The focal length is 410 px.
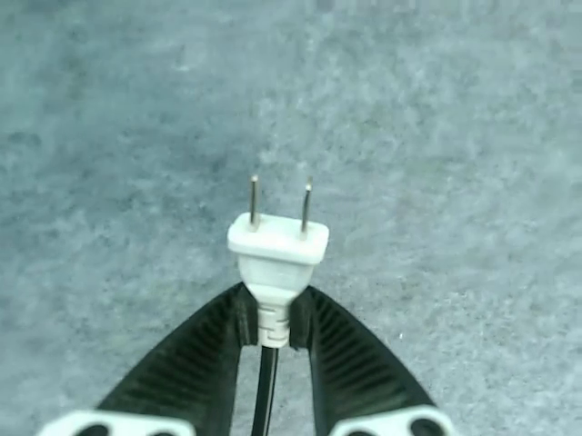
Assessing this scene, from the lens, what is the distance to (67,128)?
0.140 metres

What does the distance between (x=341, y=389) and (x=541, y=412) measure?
13.3cm

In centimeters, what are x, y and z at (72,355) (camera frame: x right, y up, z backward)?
(-9.1, -5.4, -16.2)

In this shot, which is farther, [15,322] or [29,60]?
[15,322]

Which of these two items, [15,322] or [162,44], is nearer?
[162,44]

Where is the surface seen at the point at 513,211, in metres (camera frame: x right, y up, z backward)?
(0.077, 0.003, -0.150)

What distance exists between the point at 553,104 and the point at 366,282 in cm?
9.0

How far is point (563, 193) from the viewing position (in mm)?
149

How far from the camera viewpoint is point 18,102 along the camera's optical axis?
13.8 centimetres

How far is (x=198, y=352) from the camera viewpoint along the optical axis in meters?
0.095

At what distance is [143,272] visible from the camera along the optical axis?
0.153 metres

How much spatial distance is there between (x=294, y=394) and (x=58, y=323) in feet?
0.315

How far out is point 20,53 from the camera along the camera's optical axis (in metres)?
0.135

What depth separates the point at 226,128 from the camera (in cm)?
14.1

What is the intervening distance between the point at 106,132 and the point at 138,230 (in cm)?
3.6

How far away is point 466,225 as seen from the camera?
0.494ft

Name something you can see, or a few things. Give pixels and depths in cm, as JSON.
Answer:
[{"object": "white two-prong plug", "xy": [276, 243], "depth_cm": 10.1}]
